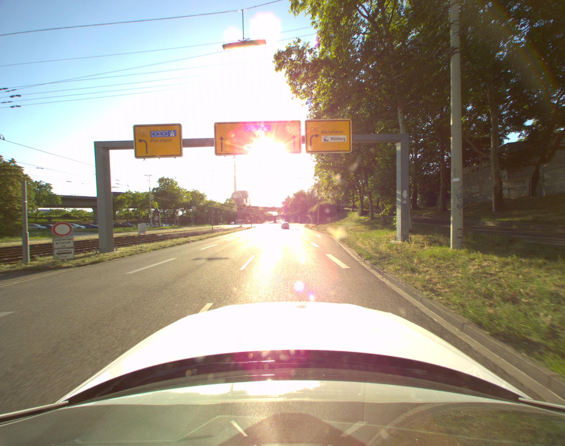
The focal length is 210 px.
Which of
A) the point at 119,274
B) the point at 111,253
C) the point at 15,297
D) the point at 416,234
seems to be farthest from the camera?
the point at 416,234

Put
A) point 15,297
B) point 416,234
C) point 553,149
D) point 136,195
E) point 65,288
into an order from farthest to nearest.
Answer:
point 136,195 > point 553,149 > point 416,234 > point 65,288 > point 15,297

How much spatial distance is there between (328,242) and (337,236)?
382cm

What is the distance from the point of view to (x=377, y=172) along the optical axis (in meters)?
14.1

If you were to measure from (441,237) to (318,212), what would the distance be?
4685 cm

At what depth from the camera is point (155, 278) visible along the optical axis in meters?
5.87

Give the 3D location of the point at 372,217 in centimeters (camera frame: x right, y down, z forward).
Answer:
(1325, -71, 3268)

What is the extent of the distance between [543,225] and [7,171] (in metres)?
55.5

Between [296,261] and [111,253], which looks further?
[111,253]

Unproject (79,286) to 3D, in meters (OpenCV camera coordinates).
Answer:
(-5.41, 1.67, 5.51)

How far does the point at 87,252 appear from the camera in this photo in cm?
1136

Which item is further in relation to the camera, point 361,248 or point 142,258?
point 142,258

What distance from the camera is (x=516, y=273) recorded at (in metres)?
4.54

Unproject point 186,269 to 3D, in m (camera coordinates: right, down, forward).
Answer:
(-3.29, 1.56, 6.95)

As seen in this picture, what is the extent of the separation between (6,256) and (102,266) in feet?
32.5

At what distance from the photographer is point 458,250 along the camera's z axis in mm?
7337

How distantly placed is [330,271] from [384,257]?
2206 millimetres

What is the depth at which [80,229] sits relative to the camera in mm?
47497

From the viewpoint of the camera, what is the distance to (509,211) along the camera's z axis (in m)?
15.9

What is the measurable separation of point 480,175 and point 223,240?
31.0 m

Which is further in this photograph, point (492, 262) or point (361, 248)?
point (361, 248)

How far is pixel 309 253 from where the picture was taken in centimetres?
999

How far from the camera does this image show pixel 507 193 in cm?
2007
